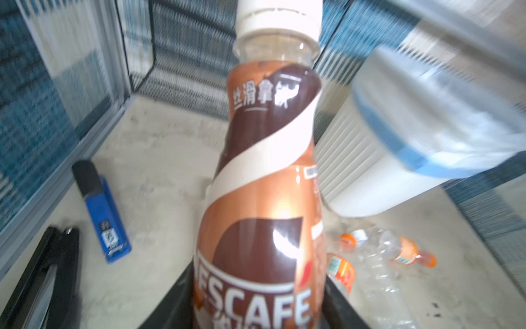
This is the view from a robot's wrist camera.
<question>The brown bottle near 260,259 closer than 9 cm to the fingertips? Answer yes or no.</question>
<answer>Yes</answer>
